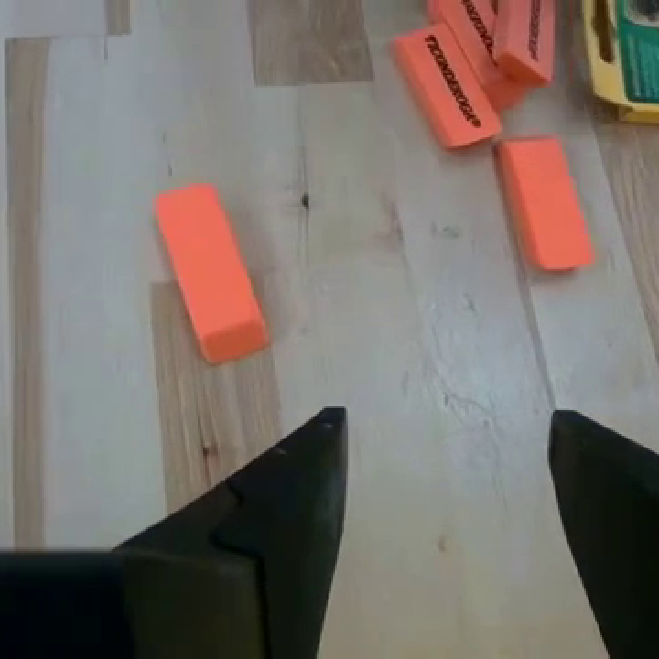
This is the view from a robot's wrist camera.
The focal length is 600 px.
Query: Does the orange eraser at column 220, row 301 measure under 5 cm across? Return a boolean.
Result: True
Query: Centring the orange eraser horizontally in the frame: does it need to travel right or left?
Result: Right.
